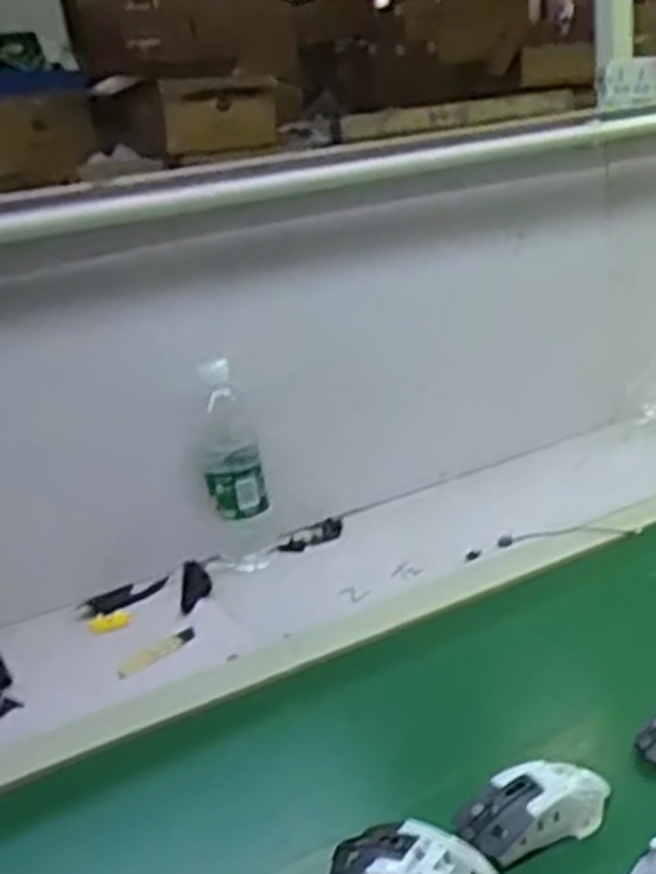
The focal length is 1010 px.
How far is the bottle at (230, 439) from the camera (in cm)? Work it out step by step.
Edges: (209, 362), (244, 520)
Actual span ≈ 16.8 cm
Span in the image = sqrt((244 - 209)^2 + (520 - 362)^2) = 162 px
Distance from the camera = focal length * actual span / span in the image = 1010 * 16.8 / 162 = 104.7 cm
